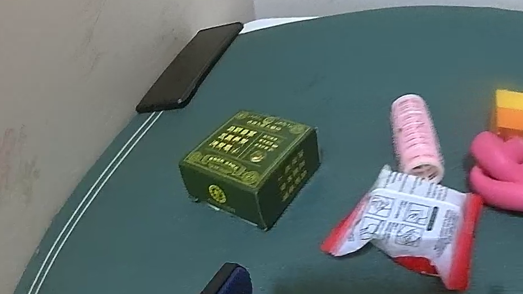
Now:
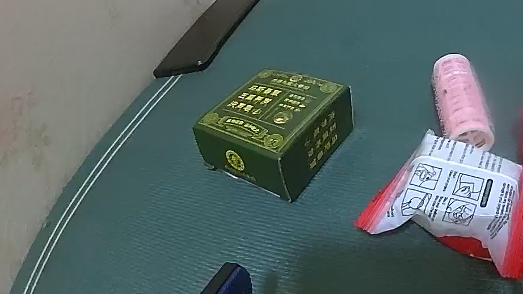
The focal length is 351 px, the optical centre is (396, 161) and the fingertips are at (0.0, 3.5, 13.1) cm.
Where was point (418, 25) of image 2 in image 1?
[379, 66]
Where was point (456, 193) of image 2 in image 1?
[406, 219]
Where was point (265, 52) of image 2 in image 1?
[240, 94]
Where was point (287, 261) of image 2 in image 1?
[264, 280]
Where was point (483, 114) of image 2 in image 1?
[433, 149]
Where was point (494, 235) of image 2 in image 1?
[440, 254]
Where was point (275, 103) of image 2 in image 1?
[251, 143]
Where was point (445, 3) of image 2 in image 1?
[405, 44]
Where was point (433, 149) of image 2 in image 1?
[387, 182]
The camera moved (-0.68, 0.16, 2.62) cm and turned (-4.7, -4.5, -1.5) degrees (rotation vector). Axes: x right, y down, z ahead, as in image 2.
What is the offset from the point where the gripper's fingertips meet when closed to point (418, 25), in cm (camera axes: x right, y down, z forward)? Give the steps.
Match in image 1: (379, 66)
Lens distortion: small
Without the rotation = (379, 66) rotated by (4.7, 4.5, 1.5) degrees = (409, 34)
Disparity in x = 409 - 418 = -9 px, too small to triangulate
Depth by eye ≈ 27.5 cm
Right of the camera ≈ 1.9 cm
Down from the camera ≈ -11.3 cm
Offset = (right, down, depth) - fingertips = (1.9, -11.3, 27.5) - (0.0, 3.5, 13.1) = (1.9, -14.8, 14.4) cm
Between the fingers? no
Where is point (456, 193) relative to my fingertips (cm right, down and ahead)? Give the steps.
Match in image 1: (406, 219)
Lens distortion: small
Without the rotation = (406, 219) rotated by (4.7, 4.5, 1.5) degrees = (432, 191)
Disparity in x = 432 - 456 = -24 px
Pixels from centre = 432 - 396 = 36 px
Depth = (focal length × move right - pixels from centre × move ahead) / disparity = (351 × (-0.68) - 36 × 2.62) / (-24) = (-238.68 - 94.32) / (-24) = -333 / (-24) = 13.9 cm
Right of the camera = (x - centre x) × depth / focal length = (456 - 396) × 13.9 / 351 = 2.4 cm
Down from the camera = (y - centre y) × depth / focal length = (193 - 161) × 13.9 / 351 = 1.3 cm
Offset = (right, down, depth) - fingertips = (2.4, 1.3, 13.9) - (0.0, 3.5, 13.1) = (2.4, -2.2, 0.8) cm
Between the fingers? no
